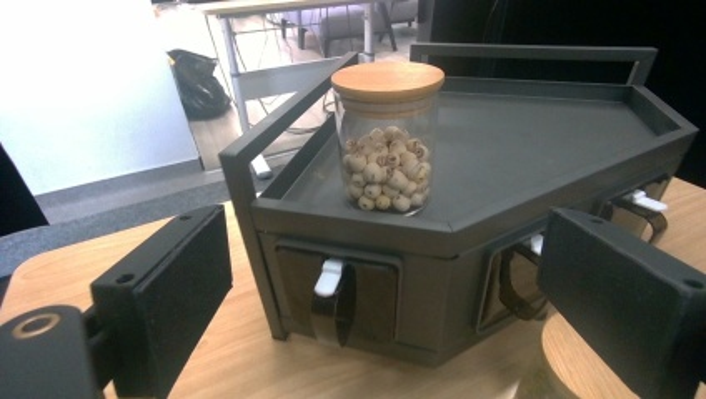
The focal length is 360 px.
Roughly how far is the surface at <34, 107> from the surface at <628, 275> in the actual scene? Round it. Spell it out.

one hundred seventy-nine centimetres

What distance separates the surface at <302, 27> from the camera? Round it. Spell it out.

two hundred seventy-six centimetres

Who's farther from the camera here, the surface at <302, 268> or the surface at <34, 107>?

the surface at <34, 107>

